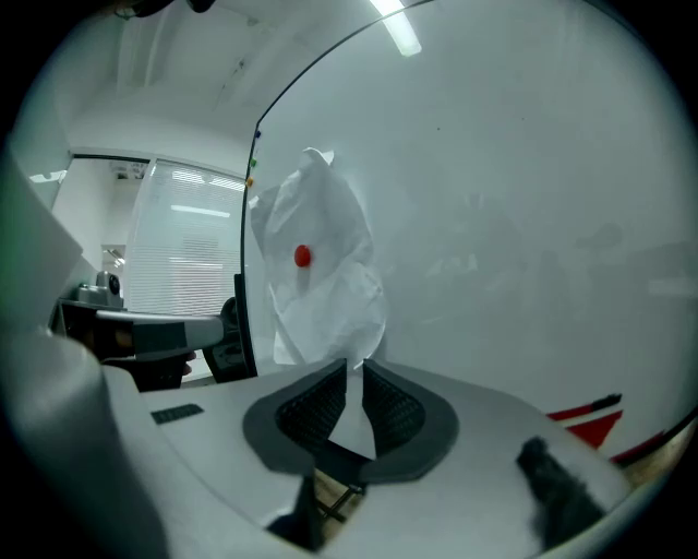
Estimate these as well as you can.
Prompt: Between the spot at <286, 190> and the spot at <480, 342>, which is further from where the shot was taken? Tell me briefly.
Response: The spot at <286, 190>, I'd say.

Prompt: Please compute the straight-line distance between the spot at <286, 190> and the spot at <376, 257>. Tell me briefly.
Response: I'd say 0.193 m.

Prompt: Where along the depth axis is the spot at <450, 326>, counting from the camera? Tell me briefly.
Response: The spot at <450, 326> sits about 0.114 m away.

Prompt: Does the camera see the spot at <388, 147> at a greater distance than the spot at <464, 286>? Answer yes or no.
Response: Yes.

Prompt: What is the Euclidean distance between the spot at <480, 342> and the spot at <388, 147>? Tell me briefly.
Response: ~0.198 m

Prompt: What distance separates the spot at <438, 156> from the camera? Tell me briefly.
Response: That's 0.116 m.

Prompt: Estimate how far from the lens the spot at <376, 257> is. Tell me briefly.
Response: The depth is 0.152 m.

